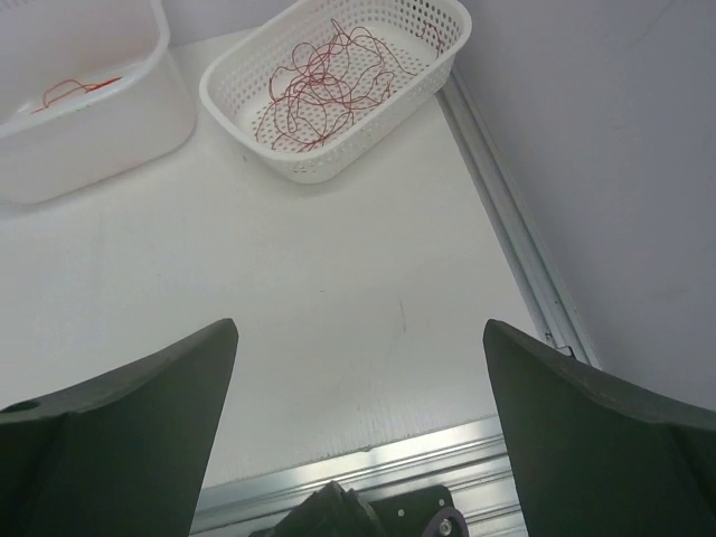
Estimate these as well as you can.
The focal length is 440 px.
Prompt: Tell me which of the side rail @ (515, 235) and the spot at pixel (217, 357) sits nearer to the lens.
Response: spot at pixel (217, 357)

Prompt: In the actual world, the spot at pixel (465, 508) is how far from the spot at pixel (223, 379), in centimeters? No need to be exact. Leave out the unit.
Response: 37

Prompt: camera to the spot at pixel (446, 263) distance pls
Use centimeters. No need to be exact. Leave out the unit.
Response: 52

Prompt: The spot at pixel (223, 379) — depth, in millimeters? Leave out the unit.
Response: 132

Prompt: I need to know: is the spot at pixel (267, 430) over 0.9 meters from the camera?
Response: no

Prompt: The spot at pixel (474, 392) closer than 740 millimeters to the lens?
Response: yes

